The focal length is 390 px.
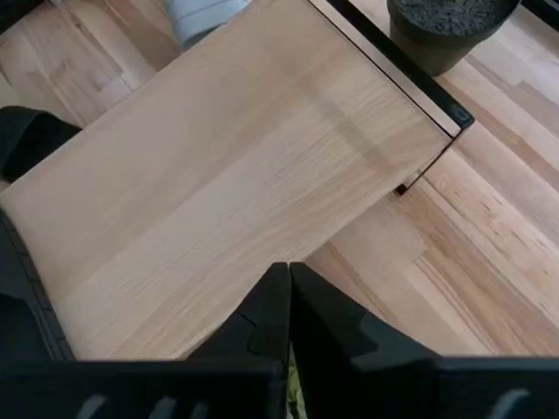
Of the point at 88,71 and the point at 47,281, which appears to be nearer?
the point at 47,281

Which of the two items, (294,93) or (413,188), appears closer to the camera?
(294,93)

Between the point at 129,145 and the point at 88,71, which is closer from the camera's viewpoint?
the point at 129,145

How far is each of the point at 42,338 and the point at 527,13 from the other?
23.33 inches

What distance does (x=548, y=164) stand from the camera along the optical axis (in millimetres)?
434

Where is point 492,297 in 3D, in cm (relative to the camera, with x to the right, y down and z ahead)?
(21.4, 9.0, 40.7)

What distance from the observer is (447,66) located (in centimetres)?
44.3

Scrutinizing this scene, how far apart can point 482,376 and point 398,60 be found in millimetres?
299

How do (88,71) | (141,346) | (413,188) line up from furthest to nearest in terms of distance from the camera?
(88,71), (413,188), (141,346)

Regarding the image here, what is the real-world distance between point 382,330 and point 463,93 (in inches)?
18.01

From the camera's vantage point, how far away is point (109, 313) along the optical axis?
0.275 metres

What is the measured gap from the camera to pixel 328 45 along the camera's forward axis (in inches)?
12.18

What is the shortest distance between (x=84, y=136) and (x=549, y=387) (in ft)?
1.103

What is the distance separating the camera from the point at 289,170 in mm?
291

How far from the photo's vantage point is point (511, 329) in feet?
1.312

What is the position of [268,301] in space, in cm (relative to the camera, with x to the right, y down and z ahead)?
(-0.2, 1.9, 7.9)

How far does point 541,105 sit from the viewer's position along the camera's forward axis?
0.448 m

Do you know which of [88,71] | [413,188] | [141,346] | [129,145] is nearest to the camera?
[141,346]

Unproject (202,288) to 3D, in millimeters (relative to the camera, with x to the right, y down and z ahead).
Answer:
(-55, 56, 275)

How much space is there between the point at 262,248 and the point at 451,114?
15.5cm

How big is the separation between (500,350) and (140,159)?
1.261ft

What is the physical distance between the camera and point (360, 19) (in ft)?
1.006

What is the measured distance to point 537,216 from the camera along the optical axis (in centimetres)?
42.3
